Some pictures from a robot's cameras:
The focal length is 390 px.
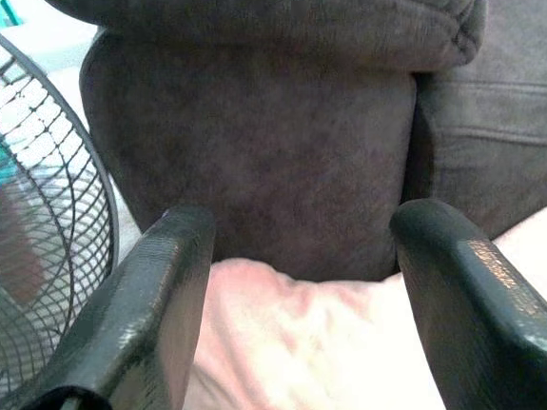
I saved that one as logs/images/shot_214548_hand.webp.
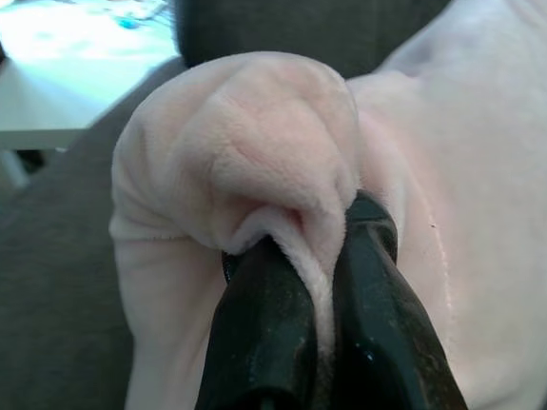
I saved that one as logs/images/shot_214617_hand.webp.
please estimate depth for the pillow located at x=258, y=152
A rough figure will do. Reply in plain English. It's roughly 6 centimetres from the lens.
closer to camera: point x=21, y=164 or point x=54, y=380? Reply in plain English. Point x=54, y=380.
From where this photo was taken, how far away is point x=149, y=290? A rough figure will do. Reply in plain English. 12 centimetres, roughly.
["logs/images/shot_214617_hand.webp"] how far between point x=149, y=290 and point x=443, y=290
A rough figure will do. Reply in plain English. ~9 centimetres
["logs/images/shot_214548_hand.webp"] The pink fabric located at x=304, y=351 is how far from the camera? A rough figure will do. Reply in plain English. I'd say 27 centimetres.
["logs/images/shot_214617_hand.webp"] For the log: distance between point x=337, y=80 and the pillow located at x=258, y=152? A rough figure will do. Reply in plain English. Somewhere around 3 centimetres.
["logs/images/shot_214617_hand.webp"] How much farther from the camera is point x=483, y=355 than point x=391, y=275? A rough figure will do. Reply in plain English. Approximately 4 centimetres.
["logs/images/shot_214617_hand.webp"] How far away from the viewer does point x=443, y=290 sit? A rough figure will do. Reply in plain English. About 10 centimetres.
